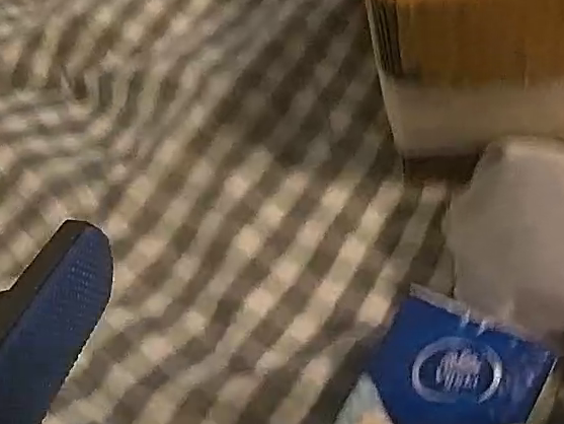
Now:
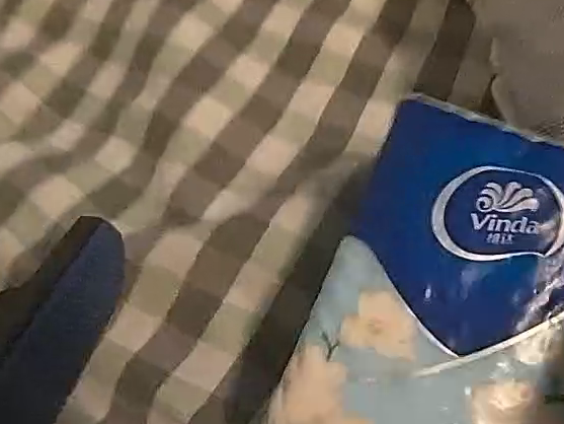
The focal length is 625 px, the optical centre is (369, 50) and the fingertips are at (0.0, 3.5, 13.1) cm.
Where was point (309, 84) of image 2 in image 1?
[328, 281]
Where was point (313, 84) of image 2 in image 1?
[331, 282]
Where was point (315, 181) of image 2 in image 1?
[331, 347]
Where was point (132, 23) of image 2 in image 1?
[204, 229]
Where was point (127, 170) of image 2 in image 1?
[202, 333]
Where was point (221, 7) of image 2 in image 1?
[268, 222]
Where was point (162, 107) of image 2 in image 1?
[228, 293]
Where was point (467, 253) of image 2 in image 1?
[430, 395]
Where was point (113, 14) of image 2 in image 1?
[190, 220]
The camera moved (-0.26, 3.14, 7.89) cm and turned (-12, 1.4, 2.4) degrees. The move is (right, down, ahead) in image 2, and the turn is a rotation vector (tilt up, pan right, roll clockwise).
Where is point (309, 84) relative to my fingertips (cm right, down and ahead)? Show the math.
Match in image 1: (328, 281)
Lens distortion: too large to triangulate
Depth ≈ 16.6 cm
Right of the camera = (x - centre x) · depth / focal length = (309 - 369) · 16.6 / 625 = -1.6 cm
Down from the camera = (y - centre y) · depth / focal length = (84 - 50) · 16.6 / 625 = 0.9 cm
From the fingertips = (right, down, depth) - fingertips = (-1.6, 0.9, 16.6) - (0.0, 3.5, 13.1) = (-1.6, -2.6, 3.5) cm
Between the fingers? no
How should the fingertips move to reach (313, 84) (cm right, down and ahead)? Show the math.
Match in image 1: (331, 282)
Lens distortion: too large to triangulate
Depth ≈ 16.6 cm
Right of the camera = (x - centre x) · depth / focal length = (313 - 369) · 16.6 / 625 = -1.5 cm
Down from the camera = (y - centre y) · depth / focal length = (84 - 50) · 16.6 / 625 = 0.9 cm
From the fingertips = (right, down, depth) - fingertips = (-1.5, 0.9, 16.6) - (0.0, 3.5, 13.1) = (-1.5, -2.6, 3.5) cm
Between the fingers? no
